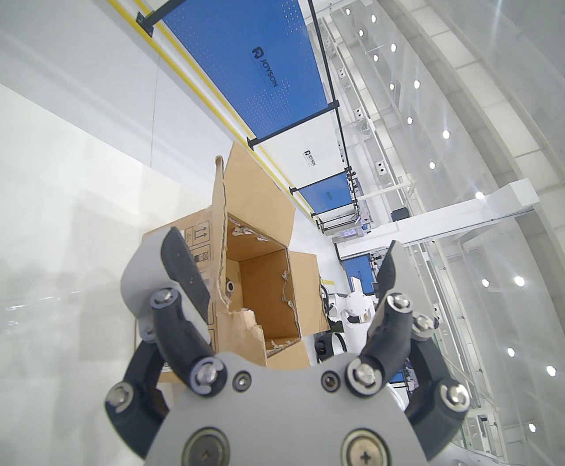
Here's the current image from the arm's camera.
### What distance separates the spot at x=317, y=344 from the camera?
From the lens, the spot at x=317, y=344 is about 2.76m away.

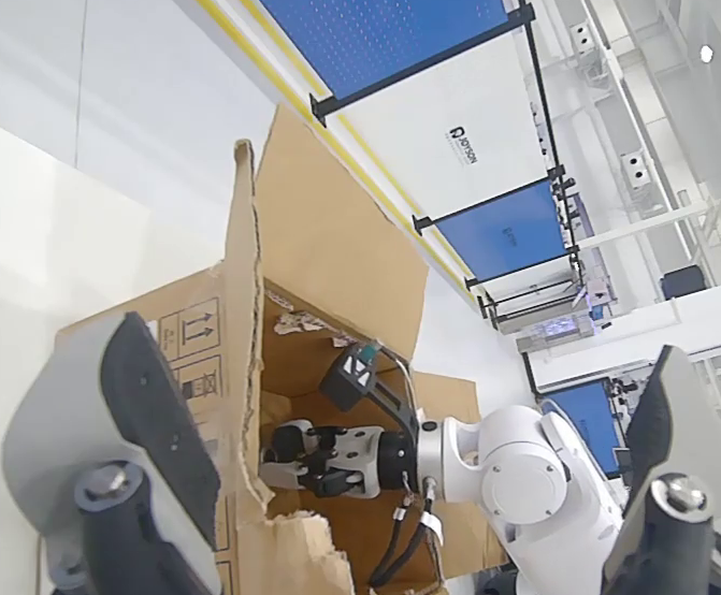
### What distance separates the spot at x=190, y=90 from the camera?
From the lens, the spot at x=190, y=90 is about 1.81m away.

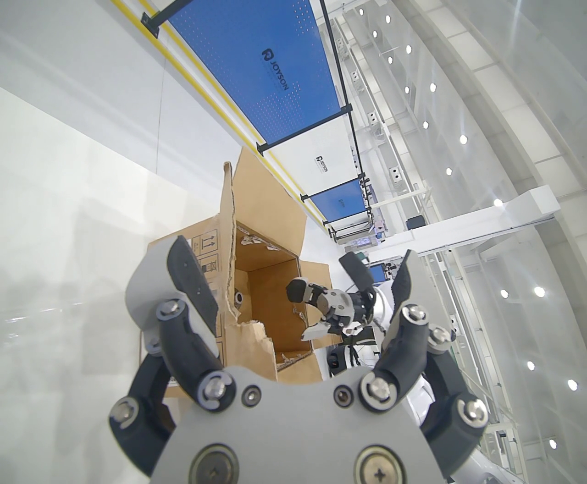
### What distance separates the spot at x=431, y=240 from the camera?
From the lens, the spot at x=431, y=240 is about 6.14m away.

